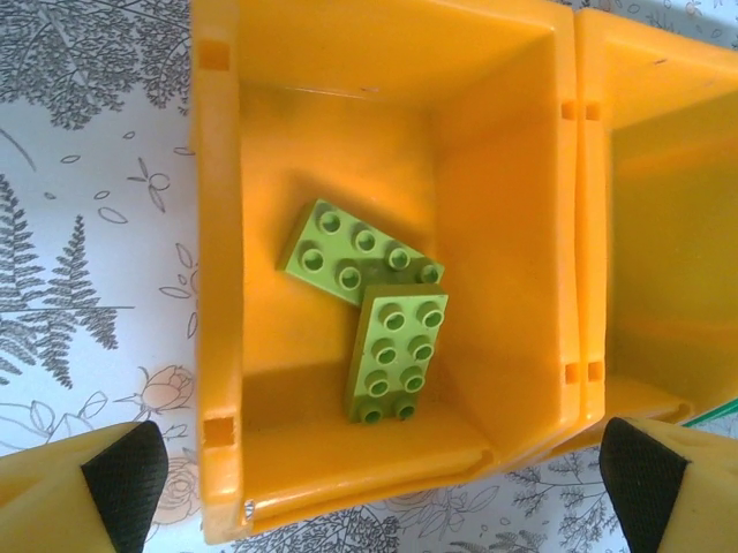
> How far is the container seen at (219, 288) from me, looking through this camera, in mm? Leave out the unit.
107
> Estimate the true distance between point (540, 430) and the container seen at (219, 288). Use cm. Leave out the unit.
11.9
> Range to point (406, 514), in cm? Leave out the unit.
21.6
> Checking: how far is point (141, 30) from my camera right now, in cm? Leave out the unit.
16.7
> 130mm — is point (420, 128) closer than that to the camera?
nope
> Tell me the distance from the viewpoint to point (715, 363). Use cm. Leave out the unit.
22.8
